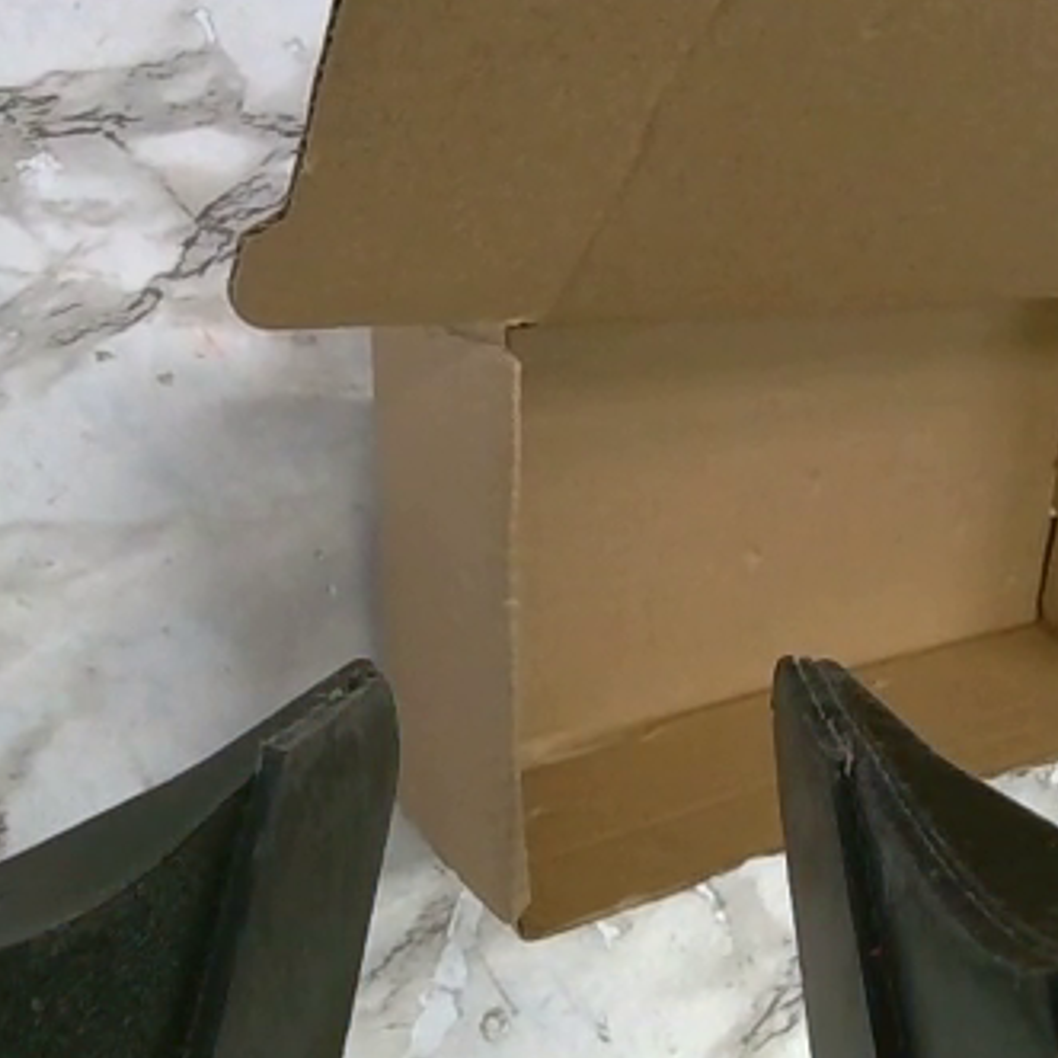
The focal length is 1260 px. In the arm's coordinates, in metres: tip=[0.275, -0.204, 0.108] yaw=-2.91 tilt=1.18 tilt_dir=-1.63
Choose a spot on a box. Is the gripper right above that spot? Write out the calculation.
Box: at (755, 75)
Where the gripper would land: (300, 726)
Offset right in the picture ≈ 0.002 m
Offset up in the picture ≈ 0.065 m
Picture right, in the arm's axes = (cos(yaw), sin(yaw)) = (cos(-2.91), sin(-2.91)) = (-0.973, -0.230)
Picture up, in the arm's axes = (-sin(yaw), cos(yaw)) = (0.230, -0.973)
Move = offset right * picture right + offset up * picture up = 0.002 * (-0.973, -0.230) + 0.065 * (0.230, -0.973) = (0.013, -0.064) m
New position = tip + move = (0.275, -0.204) + (0.013, -0.064) = (0.288, -0.268) m
Length of the move = sqrt(0.013^2 + (-0.064)^2) = 0.065 m
Lined up (within 0.02 m)? 0.065 >= 0.02, so no
